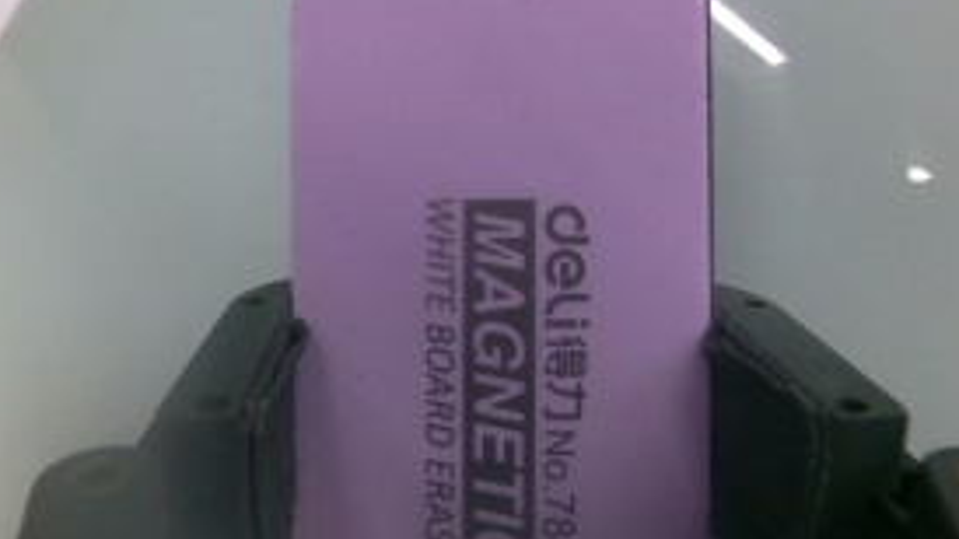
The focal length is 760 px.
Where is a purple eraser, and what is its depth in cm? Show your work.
Position in the image: (502, 89)
Edge pixels: (306, 320), (705, 320)
Span in pixels = 705 - 306 = 399 px
Physical span ~ 4.5 cm
Depth = focal length * physical span / span in pixels = 760 * 4.5 / 399 = 8.6 cm
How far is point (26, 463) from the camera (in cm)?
18.2
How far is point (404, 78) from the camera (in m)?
0.087
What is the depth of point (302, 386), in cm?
8.9
